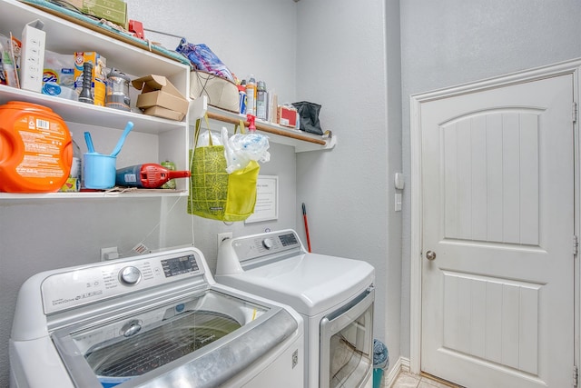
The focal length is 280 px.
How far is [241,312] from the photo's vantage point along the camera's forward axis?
1108 mm

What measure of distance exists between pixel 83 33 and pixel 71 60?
0.14m

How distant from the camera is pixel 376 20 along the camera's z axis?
2.08m

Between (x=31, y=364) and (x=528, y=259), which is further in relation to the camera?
(x=528, y=259)

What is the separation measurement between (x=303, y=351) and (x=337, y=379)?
370 millimetres

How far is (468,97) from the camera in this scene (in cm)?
204

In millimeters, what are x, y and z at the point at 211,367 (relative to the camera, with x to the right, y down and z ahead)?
(-209, 462, 741)

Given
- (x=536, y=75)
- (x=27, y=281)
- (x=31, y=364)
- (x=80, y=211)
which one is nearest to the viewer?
(x=31, y=364)

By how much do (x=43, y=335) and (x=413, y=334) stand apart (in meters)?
2.33

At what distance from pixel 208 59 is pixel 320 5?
150cm

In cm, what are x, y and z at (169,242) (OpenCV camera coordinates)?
(-69, 28, 159)

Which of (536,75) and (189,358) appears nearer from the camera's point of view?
(189,358)

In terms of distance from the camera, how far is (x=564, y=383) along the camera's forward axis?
1749mm

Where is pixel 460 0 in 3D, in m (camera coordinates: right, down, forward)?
(1.26, -1.44, 2.06)

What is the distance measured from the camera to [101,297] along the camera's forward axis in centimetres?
101

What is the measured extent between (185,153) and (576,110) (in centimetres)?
231

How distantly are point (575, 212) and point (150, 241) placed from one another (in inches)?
99.8

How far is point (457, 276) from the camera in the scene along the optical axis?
2.10 metres

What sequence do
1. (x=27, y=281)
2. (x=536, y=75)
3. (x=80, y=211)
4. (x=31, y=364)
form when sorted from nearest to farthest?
(x=31, y=364) → (x=27, y=281) → (x=80, y=211) → (x=536, y=75)

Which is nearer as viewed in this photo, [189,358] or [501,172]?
[189,358]

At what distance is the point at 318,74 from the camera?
2420mm

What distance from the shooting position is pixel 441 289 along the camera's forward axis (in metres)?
2.15

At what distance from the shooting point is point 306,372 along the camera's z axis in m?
1.14
